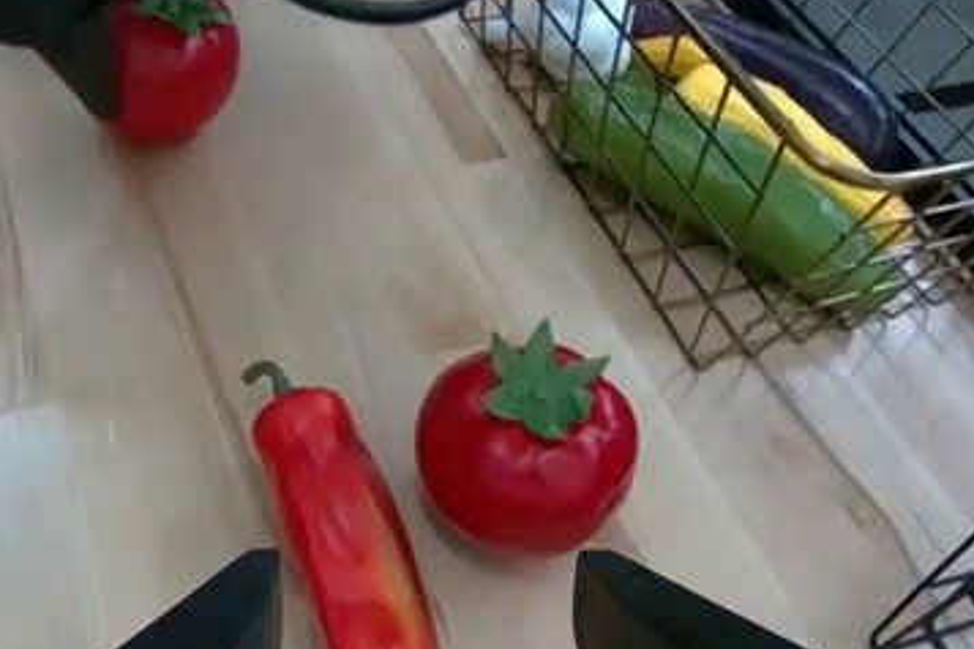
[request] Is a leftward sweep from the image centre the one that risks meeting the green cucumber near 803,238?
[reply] No.
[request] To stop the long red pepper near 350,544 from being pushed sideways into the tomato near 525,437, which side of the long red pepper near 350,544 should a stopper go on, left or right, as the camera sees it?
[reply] Right.
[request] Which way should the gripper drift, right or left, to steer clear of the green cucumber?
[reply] Left.
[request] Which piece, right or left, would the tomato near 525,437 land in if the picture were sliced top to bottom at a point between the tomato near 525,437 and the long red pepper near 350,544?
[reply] Right.
